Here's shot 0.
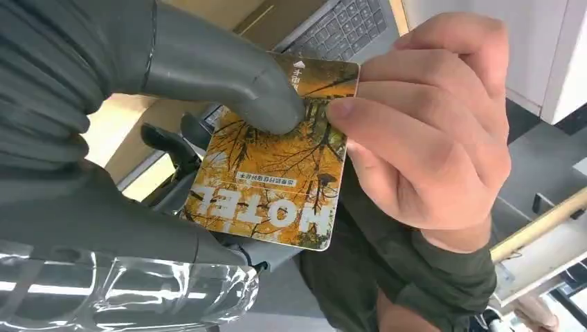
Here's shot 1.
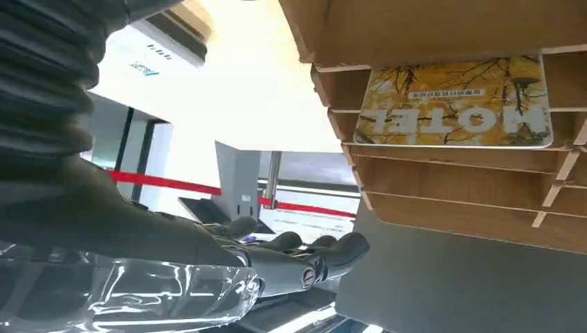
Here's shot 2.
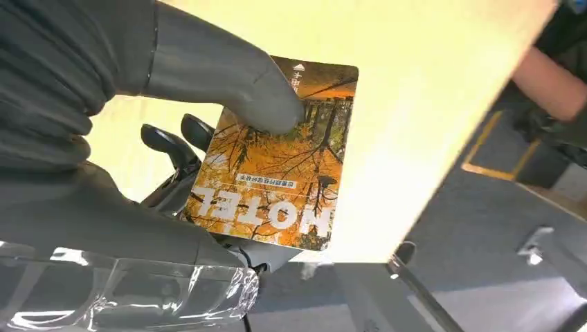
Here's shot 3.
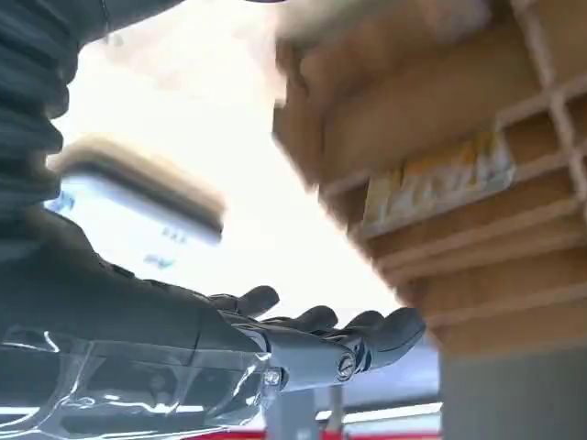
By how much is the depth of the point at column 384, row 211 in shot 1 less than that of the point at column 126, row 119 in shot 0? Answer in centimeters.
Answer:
19 centimeters
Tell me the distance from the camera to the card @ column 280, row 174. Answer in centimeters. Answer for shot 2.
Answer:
about 11 centimeters
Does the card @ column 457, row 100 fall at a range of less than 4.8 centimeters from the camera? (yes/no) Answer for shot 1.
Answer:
no
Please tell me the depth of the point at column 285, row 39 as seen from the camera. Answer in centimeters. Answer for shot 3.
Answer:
about 21 centimeters
